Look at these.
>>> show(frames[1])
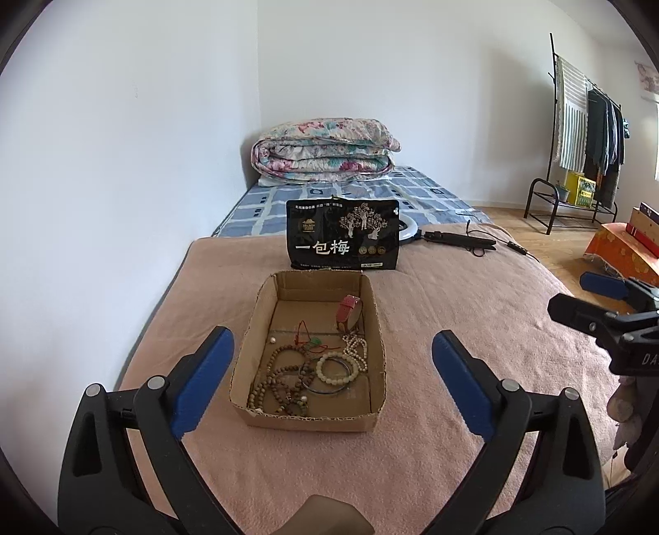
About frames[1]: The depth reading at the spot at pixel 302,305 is 0.449 metres.
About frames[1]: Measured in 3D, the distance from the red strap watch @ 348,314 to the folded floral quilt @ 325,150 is 1.017 metres.
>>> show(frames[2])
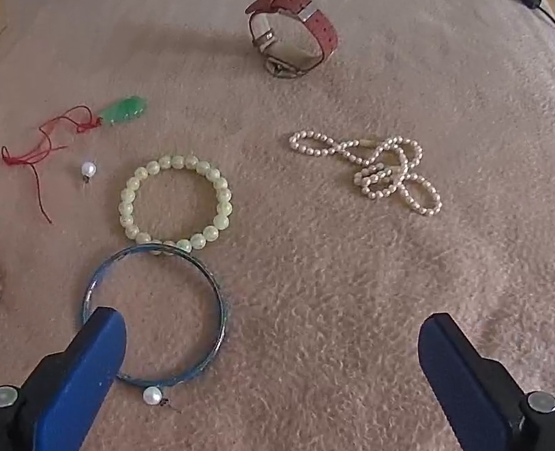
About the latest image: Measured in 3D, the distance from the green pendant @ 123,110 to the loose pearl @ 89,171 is 0.050 metres.
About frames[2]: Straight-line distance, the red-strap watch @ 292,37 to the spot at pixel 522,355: 0.260 metres.
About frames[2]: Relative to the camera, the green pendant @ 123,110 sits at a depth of 0.248 metres.
